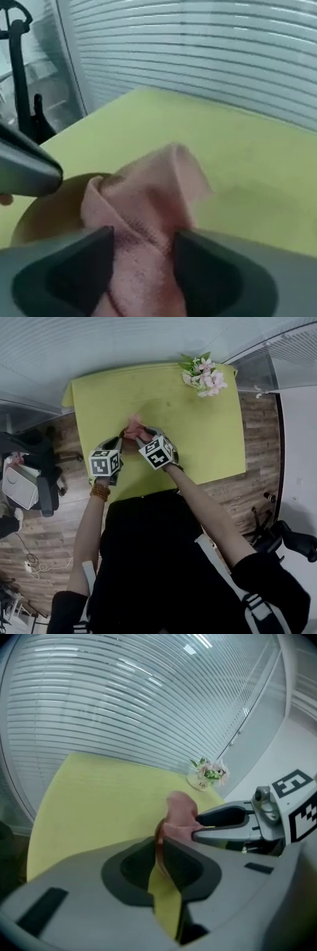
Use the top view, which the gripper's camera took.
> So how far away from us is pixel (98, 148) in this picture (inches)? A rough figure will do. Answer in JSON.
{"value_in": 11}
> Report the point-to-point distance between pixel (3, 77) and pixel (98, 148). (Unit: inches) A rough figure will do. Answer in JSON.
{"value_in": 37}
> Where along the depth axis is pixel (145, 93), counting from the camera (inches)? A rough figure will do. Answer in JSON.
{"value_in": 16}
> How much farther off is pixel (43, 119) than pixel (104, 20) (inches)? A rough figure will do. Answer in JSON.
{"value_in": 10}
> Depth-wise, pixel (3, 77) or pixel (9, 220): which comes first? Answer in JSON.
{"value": "pixel (9, 220)"}
